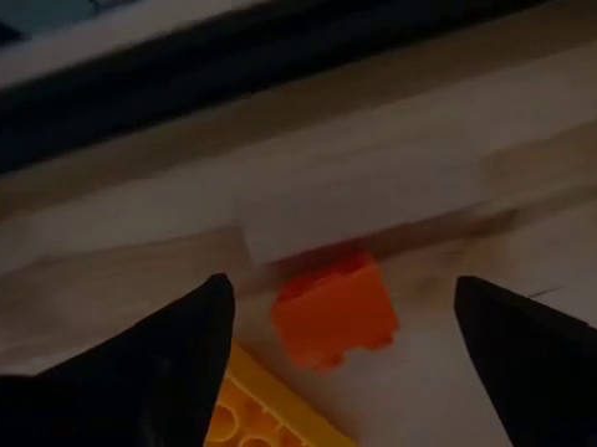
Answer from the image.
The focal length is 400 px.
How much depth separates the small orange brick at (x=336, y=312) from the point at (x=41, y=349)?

About 1.6 inches

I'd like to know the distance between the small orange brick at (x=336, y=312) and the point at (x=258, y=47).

About 3.2 inches

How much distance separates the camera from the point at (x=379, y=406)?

About 5.5 inches

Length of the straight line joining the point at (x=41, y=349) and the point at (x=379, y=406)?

About 4.9 inches

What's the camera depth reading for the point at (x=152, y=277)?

About 5.7 inches

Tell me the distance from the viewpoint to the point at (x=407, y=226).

About 5.3 inches

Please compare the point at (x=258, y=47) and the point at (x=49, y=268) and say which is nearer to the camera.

The point at (x=258, y=47)

